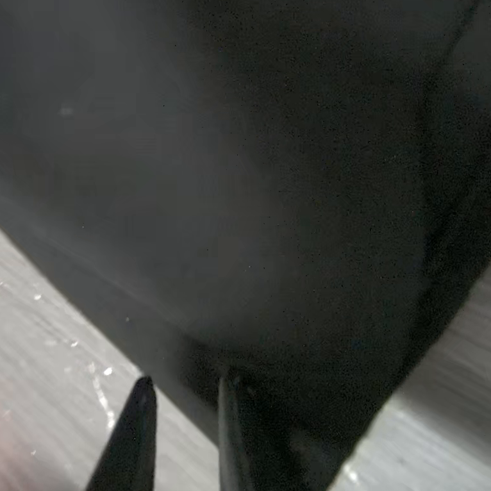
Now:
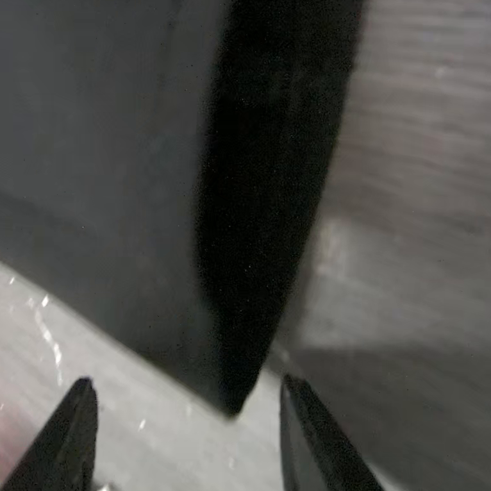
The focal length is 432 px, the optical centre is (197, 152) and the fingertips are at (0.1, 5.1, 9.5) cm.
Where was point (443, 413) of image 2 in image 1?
out of view
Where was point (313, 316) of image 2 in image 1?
[386, 450]
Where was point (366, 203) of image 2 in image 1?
[450, 374]
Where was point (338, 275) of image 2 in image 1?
[415, 423]
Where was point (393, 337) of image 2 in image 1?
[459, 485]
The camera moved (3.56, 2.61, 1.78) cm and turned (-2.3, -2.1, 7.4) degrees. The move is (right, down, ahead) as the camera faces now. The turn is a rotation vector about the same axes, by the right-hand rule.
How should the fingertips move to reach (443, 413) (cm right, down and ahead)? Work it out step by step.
Same point in image 1: out of view, so can't triangulate
Depth by eye ≈ 8.0 cm
Right of the camera ≈ 4.6 cm
Down from the camera ≈ 4.5 cm
Offset = (right, down, depth) − fingertips = (4.6, 4.5, 8.0) − (0.1, 5.1, 9.5) = (4.5, -0.6, -1.5) cm
Is that point where the fingertips would close? maybe
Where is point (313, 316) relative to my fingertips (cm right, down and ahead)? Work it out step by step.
Same point in image 1: (386, 450)
Lens distortion: small
Corrected for the turn = (386, 450) rotated by (2.3, 2.1, -7.4) degrees = (436, 403)
Disparity in x = 436 − 313 = 123 px
Pixels from centre = 436 − 197 = 239 px
Depth = (focal length × move right − pixels from centre × move ahead) ÷ disparity = (432 × 3.56 − 239 × 1.78) ÷ 123 = (1537.92 − 425.42) ÷ 123 = 1112.5 ÷ 123 = 9.0 cm
Right of the camera ≈ 2.4 cm
Down from the camera ≈ 3.3 cm
Offset = (right, down, depth) − fingertips = (2.4, 3.3, 9.0) − (0.1, 5.1, 9.5) = (2.3, -1.8, -0.5) cm
Is that point where the fingertips would close? no
